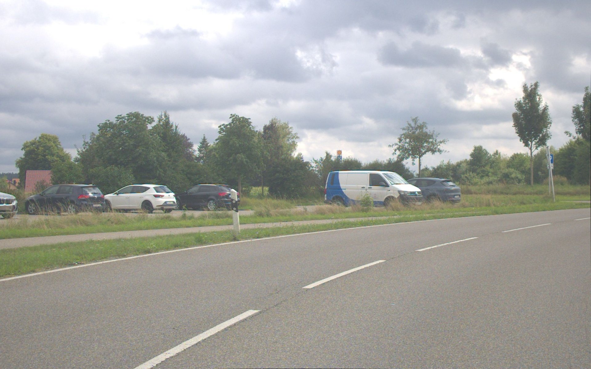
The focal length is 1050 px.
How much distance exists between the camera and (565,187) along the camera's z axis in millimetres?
71693

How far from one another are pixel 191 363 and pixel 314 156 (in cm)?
6477

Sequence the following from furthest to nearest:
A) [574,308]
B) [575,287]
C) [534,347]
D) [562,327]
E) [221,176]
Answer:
[221,176] > [575,287] > [574,308] > [562,327] > [534,347]

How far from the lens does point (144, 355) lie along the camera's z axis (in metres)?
8.45

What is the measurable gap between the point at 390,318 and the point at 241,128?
5008 cm

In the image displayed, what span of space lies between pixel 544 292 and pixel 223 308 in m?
4.40

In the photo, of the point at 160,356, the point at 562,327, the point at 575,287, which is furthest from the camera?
the point at 575,287

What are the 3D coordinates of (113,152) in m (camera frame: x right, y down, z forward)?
(-10.15, -1.60, 59.31)

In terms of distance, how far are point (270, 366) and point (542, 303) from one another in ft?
16.8

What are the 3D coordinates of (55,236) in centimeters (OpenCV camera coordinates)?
(-567, 131, 2520)

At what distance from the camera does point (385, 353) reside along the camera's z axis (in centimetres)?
867

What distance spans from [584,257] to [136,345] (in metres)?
10.7

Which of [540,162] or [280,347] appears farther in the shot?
[540,162]

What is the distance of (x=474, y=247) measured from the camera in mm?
19334

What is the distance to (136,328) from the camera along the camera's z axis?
9.72m

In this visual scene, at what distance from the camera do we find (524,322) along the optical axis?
34.1 feet

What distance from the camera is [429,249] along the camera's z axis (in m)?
18.7

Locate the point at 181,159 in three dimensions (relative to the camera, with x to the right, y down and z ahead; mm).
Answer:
(-6354, -1199, 59814)

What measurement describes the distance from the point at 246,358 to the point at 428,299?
161 inches

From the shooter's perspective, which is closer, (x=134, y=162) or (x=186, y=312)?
(x=186, y=312)

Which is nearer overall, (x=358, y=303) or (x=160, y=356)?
(x=160, y=356)

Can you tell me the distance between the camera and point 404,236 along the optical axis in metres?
22.2

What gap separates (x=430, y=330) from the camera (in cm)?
997
